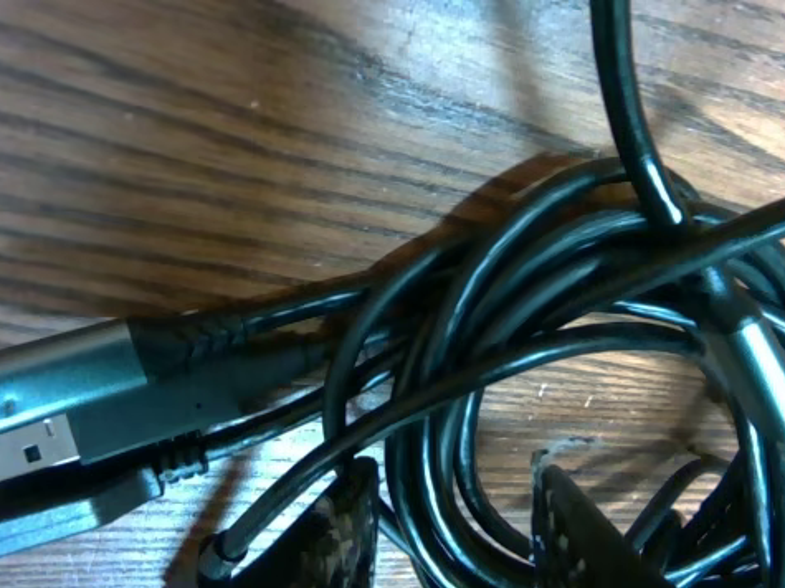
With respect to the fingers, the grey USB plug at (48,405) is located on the left.
